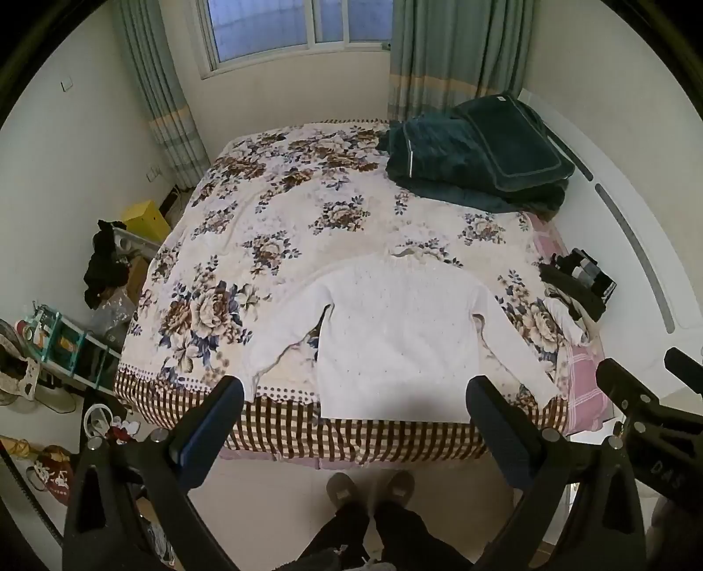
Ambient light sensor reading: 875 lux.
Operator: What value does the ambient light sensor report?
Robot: The ambient light sensor reports 875 lux.
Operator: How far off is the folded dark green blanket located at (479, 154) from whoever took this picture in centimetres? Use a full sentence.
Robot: The depth at the folded dark green blanket located at (479, 154) is 93 cm.
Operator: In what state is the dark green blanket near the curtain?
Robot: The dark green blanket is folded into a pile.
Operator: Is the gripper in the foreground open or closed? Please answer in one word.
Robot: Open
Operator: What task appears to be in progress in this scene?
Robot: A white long-sleeved garment appears to be being laid out or folded on a bed.
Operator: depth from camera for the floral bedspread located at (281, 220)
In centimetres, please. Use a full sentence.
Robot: The distance from the camera to the floral bedspread located at (281, 220) is 104 cm.
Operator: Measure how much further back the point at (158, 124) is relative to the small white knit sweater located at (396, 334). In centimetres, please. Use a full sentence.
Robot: The depth offset of the point at (158, 124) relative to the small white knit sweater located at (396, 334) is 62 cm.
